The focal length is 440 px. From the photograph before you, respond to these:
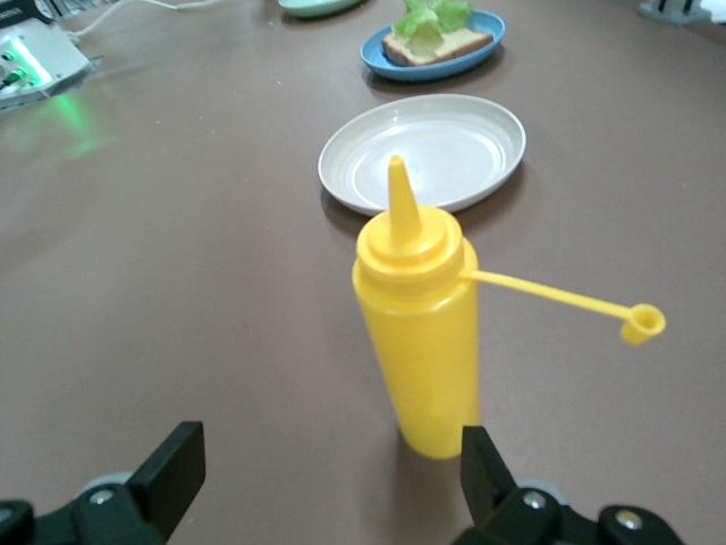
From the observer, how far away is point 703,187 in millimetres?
348

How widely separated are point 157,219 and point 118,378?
20.2cm

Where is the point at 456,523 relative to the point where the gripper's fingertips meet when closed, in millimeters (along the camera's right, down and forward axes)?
(58, 70, 63)

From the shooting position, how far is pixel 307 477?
25.9 cm

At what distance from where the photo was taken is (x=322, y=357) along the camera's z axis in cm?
31.4

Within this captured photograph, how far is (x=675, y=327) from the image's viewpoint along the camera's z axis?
0.900ft

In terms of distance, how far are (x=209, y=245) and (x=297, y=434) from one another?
0.743 ft

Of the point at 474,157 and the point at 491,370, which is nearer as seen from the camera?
the point at 491,370

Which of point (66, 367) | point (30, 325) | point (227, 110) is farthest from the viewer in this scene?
point (227, 110)

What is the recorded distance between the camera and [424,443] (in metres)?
0.24

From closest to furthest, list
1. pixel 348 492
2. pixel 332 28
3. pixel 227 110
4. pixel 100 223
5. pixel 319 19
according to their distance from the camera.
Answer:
pixel 348 492
pixel 100 223
pixel 227 110
pixel 332 28
pixel 319 19

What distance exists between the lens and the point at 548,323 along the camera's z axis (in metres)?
0.30

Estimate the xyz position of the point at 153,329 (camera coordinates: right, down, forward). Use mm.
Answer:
(-178, 46, 366)

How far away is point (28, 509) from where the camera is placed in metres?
0.10

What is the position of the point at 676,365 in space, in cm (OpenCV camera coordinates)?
(18.5, 5.4, 25.8)

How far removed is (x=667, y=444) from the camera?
0.23 metres

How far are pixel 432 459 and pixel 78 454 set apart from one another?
24.2 cm

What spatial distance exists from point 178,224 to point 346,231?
0.632ft

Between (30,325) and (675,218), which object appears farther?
(30,325)

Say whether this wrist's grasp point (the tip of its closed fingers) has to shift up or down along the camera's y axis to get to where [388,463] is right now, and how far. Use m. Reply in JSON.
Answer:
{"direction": "down", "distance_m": 0.050}

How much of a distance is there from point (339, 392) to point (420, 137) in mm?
294

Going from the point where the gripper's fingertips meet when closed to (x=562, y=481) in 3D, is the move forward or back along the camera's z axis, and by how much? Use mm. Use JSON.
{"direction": "forward", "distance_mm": 66}

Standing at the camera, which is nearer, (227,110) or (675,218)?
(675,218)

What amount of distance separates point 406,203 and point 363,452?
0.17 m

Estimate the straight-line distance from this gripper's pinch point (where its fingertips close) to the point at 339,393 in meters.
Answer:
0.13

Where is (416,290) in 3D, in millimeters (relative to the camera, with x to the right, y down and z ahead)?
(17, 5, 148)

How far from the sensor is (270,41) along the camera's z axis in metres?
0.81
